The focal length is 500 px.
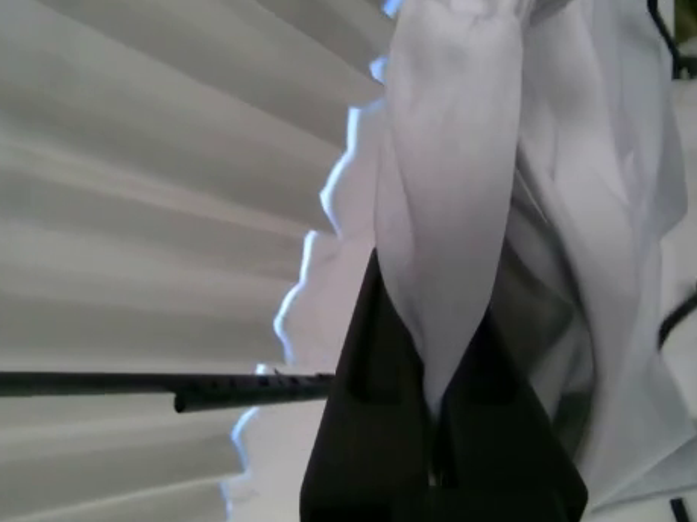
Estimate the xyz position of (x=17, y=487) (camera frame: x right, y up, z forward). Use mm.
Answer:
(-720, -496, 1098)

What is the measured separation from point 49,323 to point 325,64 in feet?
2.833

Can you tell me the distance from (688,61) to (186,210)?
1.089 metres

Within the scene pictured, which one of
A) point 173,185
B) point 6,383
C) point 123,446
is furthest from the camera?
point 123,446

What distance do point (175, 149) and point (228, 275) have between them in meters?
0.367

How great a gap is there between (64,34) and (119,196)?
31.4 cm

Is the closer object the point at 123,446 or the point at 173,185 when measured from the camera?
the point at 173,185

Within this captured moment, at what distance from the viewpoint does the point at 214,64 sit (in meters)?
1.091

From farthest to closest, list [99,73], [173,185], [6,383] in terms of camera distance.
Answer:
[173,185] > [99,73] > [6,383]

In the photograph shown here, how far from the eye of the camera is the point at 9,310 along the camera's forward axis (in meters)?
0.976

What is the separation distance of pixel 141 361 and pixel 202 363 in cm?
15.7

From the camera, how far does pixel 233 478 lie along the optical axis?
1.486 m

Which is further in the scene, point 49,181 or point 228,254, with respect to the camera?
point 228,254

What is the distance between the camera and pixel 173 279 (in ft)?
3.990

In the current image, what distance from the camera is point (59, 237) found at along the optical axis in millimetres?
999

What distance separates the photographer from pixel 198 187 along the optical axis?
115.3 centimetres

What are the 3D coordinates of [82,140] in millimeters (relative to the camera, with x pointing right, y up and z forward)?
(-506, 231, 962)

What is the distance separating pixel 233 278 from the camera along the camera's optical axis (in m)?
1.340

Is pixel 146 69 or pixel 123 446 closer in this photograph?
pixel 146 69

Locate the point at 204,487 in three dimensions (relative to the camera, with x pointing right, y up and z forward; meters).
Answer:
(-0.421, -0.668, 1.461)

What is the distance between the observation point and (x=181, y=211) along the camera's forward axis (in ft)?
3.840

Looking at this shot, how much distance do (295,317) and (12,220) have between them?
0.767 m

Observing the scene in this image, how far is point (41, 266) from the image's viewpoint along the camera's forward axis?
3.261ft
